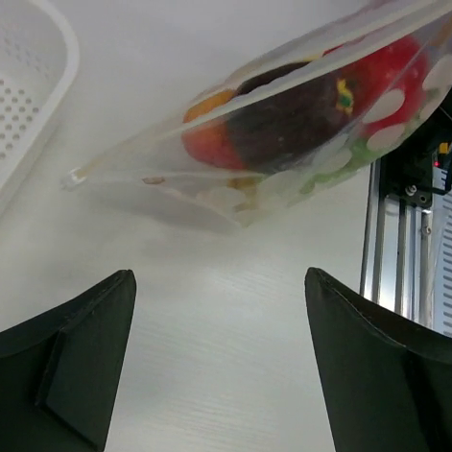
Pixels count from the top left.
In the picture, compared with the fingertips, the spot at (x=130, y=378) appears lower.
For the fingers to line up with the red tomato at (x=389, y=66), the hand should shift 3in right.
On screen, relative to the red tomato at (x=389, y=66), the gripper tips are lower.
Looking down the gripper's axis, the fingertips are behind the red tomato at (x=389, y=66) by 4in.
